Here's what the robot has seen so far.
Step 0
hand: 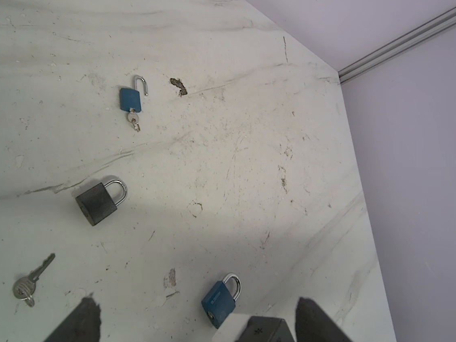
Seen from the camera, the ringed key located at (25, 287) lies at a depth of 21.8 cm.
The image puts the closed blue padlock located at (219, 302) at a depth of 33.5 cm.
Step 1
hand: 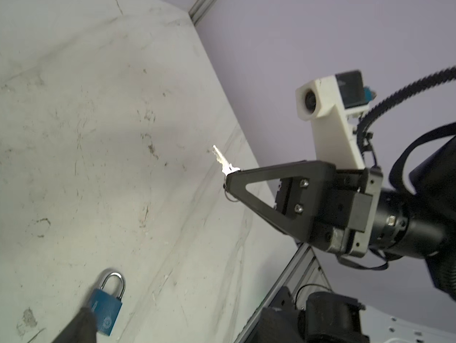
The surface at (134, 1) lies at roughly 54.5 cm from the camera.
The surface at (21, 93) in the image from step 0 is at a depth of 24.7 cm.
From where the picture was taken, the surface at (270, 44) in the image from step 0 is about 61.8 cm away.
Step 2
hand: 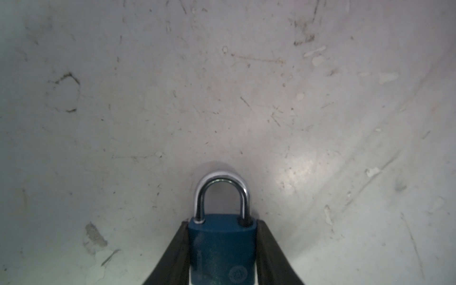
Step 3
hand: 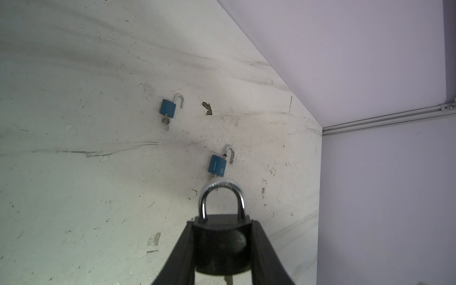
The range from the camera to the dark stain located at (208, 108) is 35.7 cm.
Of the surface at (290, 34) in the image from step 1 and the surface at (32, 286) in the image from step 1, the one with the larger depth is the surface at (290, 34) in the image from step 1.
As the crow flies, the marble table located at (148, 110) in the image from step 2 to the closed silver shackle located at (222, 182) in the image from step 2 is 5.7 cm.
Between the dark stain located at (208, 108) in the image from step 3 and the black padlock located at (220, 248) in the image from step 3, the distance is 30.3 cm.
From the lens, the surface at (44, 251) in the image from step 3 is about 18.4 cm away.
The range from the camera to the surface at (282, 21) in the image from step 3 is 44.0 cm.
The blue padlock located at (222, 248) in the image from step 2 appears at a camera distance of 8.1 cm.
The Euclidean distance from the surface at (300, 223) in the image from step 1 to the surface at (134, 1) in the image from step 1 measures 58.4 cm.
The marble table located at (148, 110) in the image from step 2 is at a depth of 9.1 cm.
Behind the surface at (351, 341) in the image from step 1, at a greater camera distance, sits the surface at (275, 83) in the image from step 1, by 34.4 cm.
